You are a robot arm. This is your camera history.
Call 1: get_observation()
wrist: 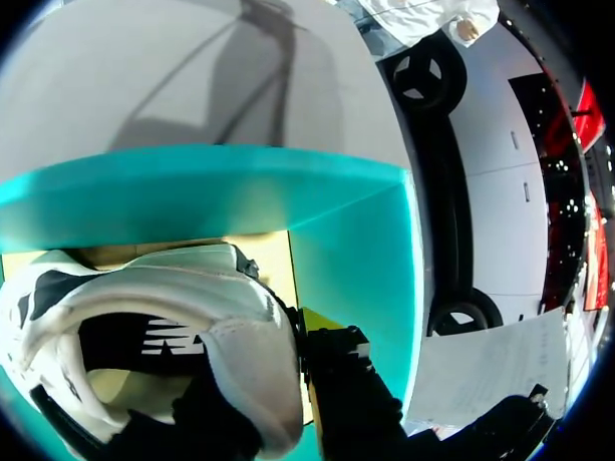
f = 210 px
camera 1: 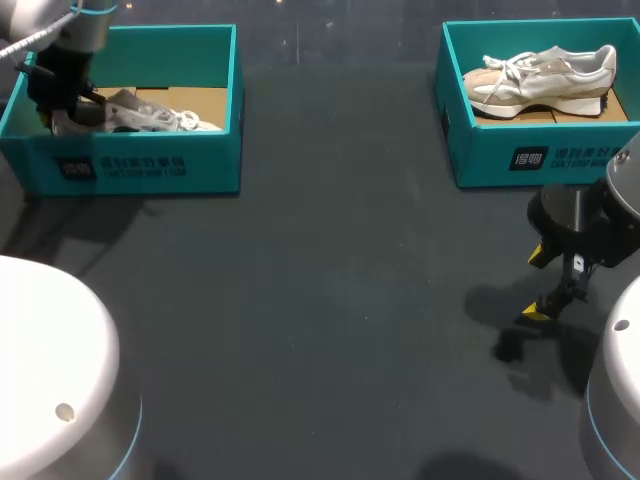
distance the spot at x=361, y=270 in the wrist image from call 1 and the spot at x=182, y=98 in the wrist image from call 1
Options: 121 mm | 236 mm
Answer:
236 mm
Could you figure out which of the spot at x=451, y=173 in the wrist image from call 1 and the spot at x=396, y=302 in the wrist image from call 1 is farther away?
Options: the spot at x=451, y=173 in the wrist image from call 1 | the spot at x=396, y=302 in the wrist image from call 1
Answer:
the spot at x=451, y=173 in the wrist image from call 1
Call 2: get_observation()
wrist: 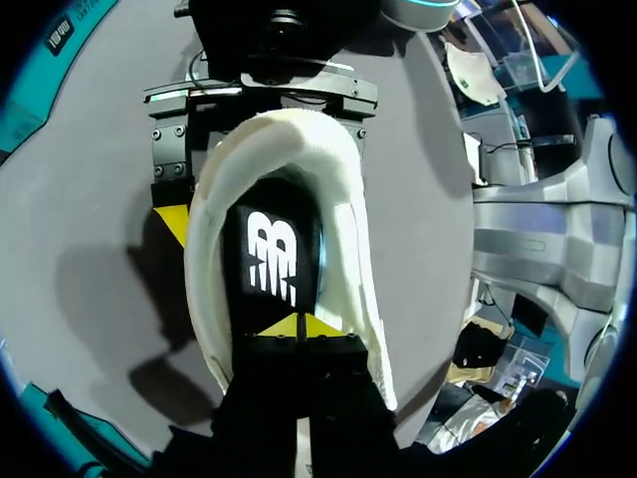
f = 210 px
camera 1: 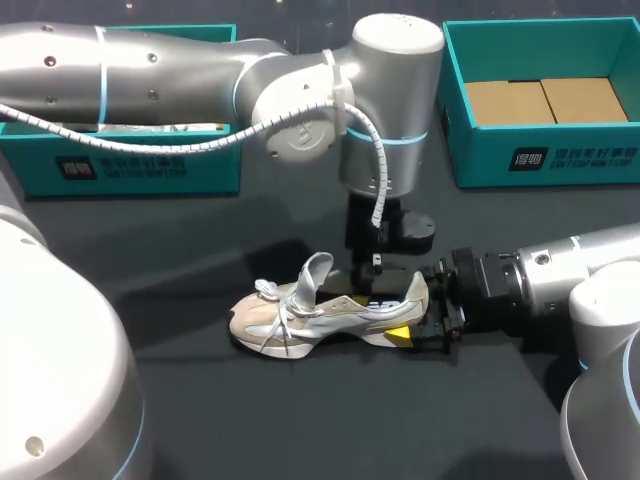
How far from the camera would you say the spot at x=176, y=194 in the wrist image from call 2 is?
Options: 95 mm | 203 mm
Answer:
95 mm
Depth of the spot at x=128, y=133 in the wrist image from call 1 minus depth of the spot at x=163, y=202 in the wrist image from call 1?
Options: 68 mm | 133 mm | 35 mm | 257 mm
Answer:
68 mm
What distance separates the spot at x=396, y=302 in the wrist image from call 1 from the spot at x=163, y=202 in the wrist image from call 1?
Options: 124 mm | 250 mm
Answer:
124 mm
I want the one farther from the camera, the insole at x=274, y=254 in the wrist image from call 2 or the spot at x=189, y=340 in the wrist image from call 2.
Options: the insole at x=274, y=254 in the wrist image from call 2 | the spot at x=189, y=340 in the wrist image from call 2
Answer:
the spot at x=189, y=340 in the wrist image from call 2
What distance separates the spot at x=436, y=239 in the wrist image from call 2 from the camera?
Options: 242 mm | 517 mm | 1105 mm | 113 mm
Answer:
242 mm
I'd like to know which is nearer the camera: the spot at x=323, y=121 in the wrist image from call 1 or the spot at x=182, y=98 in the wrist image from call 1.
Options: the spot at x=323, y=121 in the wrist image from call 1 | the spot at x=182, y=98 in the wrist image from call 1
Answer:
the spot at x=182, y=98 in the wrist image from call 1
